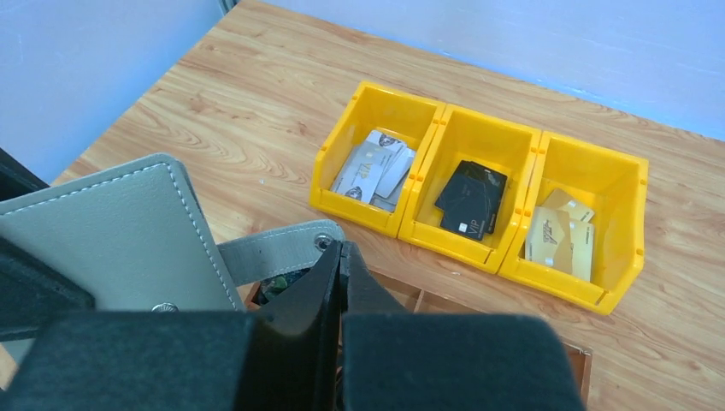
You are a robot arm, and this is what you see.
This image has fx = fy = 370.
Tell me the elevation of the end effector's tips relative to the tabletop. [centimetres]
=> 29.7
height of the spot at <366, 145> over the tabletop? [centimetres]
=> 1.5
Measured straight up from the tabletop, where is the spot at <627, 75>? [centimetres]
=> 5.3
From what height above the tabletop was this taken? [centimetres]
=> 43.7
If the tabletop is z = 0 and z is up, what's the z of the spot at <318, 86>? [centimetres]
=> 0.0
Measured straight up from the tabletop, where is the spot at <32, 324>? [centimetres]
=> 32.7
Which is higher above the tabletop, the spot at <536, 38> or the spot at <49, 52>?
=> spot at <49, 52>
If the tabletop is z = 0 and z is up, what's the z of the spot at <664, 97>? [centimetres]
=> 3.4
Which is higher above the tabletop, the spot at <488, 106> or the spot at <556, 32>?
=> spot at <556, 32>
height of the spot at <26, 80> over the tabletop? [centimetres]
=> 10.7
